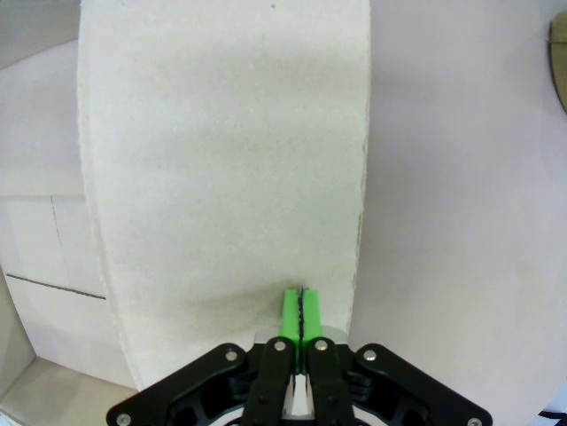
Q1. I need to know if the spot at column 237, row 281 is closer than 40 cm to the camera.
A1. yes

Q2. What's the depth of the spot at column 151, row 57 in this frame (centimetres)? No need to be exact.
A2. 12 cm

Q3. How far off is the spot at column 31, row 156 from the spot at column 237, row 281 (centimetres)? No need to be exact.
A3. 23 cm

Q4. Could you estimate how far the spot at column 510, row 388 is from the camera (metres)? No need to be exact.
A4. 0.23 m

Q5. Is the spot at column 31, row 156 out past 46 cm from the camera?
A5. no

